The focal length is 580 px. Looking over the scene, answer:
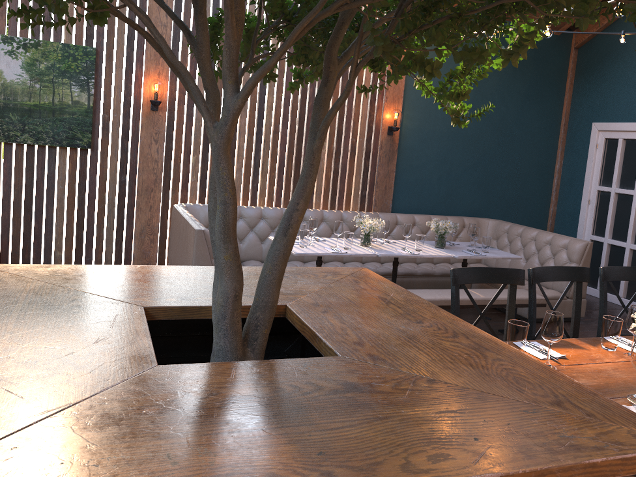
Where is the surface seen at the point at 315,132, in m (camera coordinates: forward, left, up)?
(1.81, 0.01, 0.34)

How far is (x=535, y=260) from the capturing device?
6.49m

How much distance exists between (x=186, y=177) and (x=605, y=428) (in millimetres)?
5292

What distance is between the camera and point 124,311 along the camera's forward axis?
192cm

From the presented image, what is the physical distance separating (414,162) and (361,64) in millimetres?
5608

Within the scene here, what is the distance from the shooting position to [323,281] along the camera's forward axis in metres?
2.59

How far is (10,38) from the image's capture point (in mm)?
5259

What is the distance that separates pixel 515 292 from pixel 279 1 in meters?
2.02

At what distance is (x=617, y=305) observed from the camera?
704cm

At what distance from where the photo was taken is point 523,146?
25.2 ft

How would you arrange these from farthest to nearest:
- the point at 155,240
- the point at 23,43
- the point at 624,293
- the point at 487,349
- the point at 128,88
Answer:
the point at 624,293
the point at 155,240
the point at 128,88
the point at 23,43
the point at 487,349

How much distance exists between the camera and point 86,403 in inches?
50.5

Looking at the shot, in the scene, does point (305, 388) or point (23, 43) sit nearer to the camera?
point (305, 388)

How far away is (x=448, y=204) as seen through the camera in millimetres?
7414

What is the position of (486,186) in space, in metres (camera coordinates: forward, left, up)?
(7.57, -2.22, 0.68)

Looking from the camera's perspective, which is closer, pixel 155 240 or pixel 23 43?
pixel 23 43

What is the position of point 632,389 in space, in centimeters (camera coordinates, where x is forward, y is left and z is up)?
(240, -128, -61)

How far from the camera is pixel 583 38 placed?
294 inches

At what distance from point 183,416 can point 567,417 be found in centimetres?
92

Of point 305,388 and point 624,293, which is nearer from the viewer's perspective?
point 305,388

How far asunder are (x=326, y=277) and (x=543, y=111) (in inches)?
242

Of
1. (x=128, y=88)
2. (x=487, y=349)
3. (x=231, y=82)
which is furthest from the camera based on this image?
(x=128, y=88)

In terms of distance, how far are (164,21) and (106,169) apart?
1.62 metres
